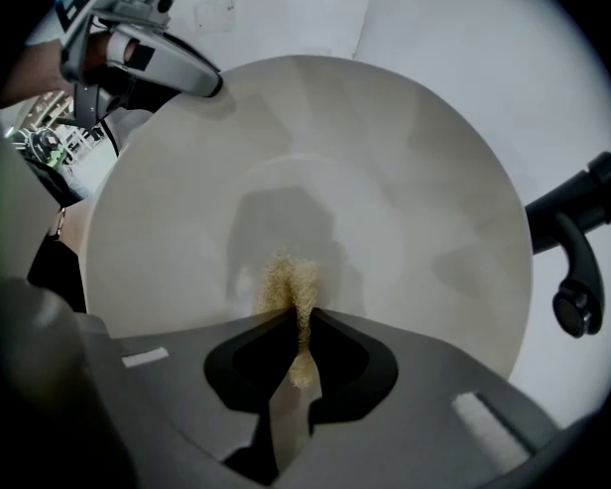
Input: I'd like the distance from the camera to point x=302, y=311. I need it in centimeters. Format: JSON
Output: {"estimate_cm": 10.4}
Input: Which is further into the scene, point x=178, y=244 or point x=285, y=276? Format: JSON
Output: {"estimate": "point x=178, y=244"}
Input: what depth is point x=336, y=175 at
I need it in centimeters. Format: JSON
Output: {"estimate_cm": 13.4}
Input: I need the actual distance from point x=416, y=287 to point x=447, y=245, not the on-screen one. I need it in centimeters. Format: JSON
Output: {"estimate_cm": 4.4}
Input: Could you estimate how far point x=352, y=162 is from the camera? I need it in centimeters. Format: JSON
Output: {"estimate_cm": 13.0}
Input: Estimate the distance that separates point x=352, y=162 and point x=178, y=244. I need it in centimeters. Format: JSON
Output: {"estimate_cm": 21.1}
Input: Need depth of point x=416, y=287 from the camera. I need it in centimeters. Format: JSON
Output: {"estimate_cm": 10.9}
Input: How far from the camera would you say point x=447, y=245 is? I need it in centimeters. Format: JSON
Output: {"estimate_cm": 9.5}
